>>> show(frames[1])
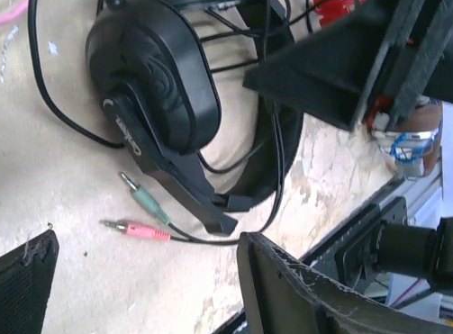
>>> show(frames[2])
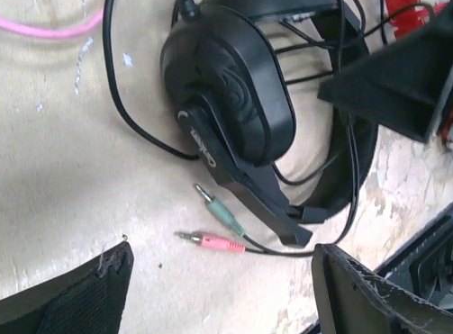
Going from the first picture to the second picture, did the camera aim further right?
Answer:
no
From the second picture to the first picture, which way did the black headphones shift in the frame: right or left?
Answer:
left
